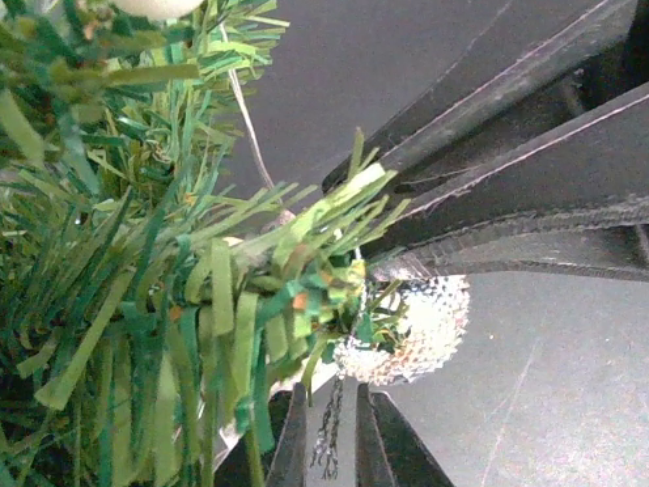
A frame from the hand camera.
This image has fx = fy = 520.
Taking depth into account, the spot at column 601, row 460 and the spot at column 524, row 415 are 0.049 metres apart.
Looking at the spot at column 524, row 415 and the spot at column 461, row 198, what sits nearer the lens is the spot at column 461, row 198.
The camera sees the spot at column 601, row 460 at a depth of 0.295 metres.
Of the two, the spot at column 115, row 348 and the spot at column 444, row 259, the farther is the spot at column 444, row 259.
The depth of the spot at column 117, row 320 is 0.065 metres.
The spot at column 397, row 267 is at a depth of 0.107 metres.
